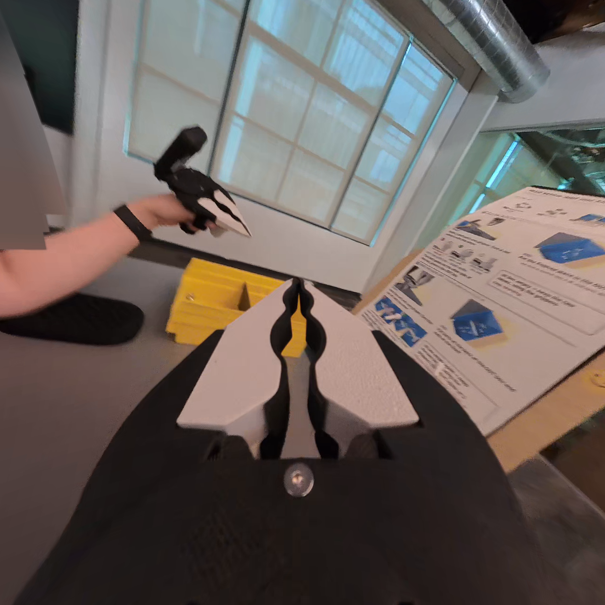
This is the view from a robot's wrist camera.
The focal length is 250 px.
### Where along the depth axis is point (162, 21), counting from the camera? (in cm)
Roughly 202.6 cm

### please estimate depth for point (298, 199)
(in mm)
Roughly 3037 mm

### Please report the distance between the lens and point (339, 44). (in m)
Roughly 2.444 m

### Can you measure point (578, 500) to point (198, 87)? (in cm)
Roughly 431.9 cm

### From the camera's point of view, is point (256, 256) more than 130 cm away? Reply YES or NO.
YES

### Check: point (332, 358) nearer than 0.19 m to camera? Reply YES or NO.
YES

